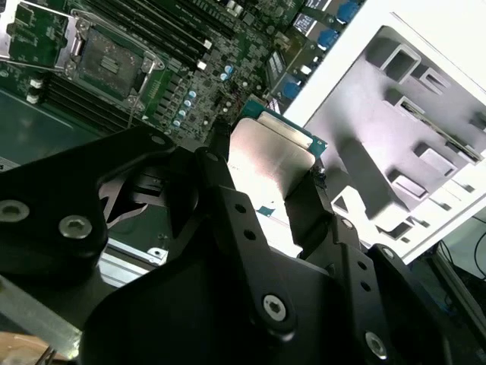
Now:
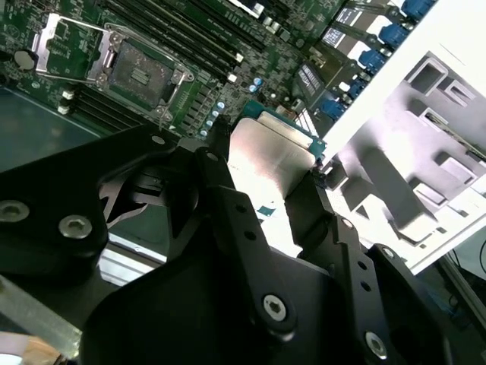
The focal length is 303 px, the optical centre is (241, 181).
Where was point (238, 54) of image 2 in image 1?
[206, 40]
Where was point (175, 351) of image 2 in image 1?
on the gripper
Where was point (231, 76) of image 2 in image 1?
[200, 63]
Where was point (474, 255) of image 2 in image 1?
[468, 252]
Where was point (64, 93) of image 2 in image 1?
[32, 81]
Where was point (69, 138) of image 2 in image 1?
[40, 128]
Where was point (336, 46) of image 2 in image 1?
[307, 33]
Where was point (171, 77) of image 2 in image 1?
[142, 66]
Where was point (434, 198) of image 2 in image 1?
[415, 191]
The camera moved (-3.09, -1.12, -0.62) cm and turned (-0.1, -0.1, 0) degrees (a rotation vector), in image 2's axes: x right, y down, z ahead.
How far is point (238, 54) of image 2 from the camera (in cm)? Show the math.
Match in image 1: (206, 40)
Lens distortion: small
With the camera's turn undone = (206, 40) rotated by (0.1, 0.1, 0) degrees = (207, 39)
Disparity in x = 207 − 238 = -31 px
Pixels from centre = 207 − 241 = -34 px
Depth = (focal length × move right − pixels from centre × move ahead) / disparity = (303 × (-3.09) − (-34) × (-0.62)) / (-31) = (-936.27 − 21.08) / (-31) = -957.35 / (-31) = 30.9 cm
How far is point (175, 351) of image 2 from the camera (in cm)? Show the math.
Match in image 1: it moves with the camera, so can't triangulate
Estimated depth ≈ 5.5 cm
